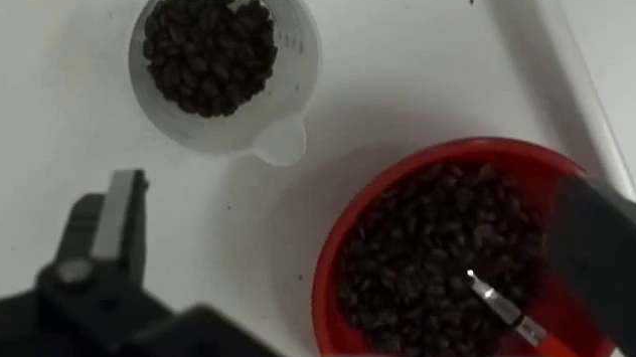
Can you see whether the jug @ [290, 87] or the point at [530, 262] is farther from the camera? the point at [530, 262]
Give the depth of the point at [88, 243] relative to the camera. roughly 12.4 centimetres
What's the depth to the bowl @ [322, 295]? roughly 38.2 centimetres
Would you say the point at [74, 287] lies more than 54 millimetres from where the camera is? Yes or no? yes
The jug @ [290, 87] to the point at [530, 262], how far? roughly 17.0 centimetres
